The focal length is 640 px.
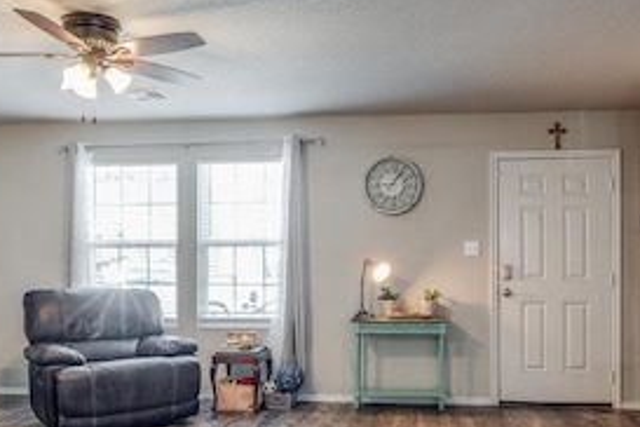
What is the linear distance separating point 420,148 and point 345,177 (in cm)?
67

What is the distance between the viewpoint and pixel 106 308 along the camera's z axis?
508cm

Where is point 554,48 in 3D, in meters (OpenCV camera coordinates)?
(1.35, -0.92, 3.76)

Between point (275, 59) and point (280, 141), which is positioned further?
point (280, 141)

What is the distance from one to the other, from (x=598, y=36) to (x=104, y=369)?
367 cm

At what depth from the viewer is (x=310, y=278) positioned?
5464 millimetres

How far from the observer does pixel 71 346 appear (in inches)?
193

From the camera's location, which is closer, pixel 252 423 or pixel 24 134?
pixel 252 423

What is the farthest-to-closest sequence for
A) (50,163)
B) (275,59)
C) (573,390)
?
(50,163) > (573,390) > (275,59)

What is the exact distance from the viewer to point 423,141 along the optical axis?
17.9ft

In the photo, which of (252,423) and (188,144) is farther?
(188,144)

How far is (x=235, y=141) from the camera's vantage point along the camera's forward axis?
569 centimetres

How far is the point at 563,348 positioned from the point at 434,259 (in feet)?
4.16

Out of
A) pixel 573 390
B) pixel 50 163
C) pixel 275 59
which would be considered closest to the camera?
pixel 275 59

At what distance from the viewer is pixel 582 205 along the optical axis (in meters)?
5.14

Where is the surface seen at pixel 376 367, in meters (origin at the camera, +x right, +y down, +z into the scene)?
(0.48, 1.31, 5.26)

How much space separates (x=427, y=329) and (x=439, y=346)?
0.26 m

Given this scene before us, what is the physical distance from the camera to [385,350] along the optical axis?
5.26m

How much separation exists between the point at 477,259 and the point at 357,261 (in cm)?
100

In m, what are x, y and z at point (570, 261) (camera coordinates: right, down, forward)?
(2.03, 0.41, 5.09)

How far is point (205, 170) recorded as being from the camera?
5.74 meters

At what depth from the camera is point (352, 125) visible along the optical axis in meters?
5.56

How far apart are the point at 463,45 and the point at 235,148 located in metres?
2.52
